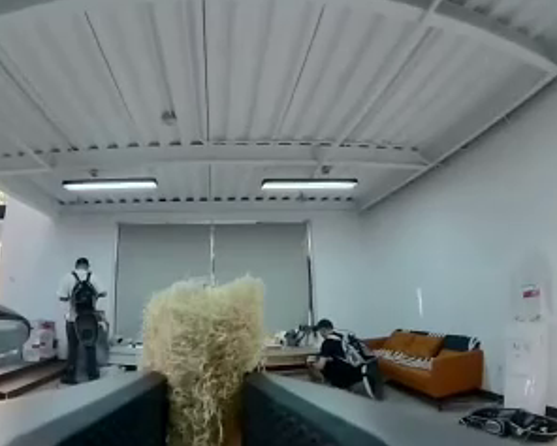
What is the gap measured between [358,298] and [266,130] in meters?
3.36

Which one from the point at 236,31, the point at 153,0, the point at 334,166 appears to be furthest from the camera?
the point at 334,166

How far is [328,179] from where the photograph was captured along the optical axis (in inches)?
132.91

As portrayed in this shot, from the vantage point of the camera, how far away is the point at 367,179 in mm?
4293

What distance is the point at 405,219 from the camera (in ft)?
13.44

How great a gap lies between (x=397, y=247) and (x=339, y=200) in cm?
140.8

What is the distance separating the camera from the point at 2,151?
2.31m

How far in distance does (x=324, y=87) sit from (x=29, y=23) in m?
2.14

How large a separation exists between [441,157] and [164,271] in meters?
4.33

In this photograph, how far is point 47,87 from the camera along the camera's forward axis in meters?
1.67

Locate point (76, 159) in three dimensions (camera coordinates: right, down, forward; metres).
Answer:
(-2.272, -0.770, 2.662)

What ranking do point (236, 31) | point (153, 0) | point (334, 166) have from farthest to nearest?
point (334, 166) > point (236, 31) > point (153, 0)

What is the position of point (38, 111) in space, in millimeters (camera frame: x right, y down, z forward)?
(-2136, -1073, 1910)

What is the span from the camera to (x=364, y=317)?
15.808ft

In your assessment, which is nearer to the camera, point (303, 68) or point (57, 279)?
point (303, 68)

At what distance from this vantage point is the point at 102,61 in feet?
5.25

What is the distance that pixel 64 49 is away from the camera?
1.40 meters

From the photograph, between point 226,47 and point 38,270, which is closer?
point 226,47

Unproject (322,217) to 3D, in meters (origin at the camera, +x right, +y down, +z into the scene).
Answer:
(0.789, -0.101, 5.143)

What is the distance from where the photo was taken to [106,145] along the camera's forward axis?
271.1 centimetres

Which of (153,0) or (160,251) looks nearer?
(153,0)

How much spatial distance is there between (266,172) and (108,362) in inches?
151.37

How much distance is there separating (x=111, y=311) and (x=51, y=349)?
47.65 inches
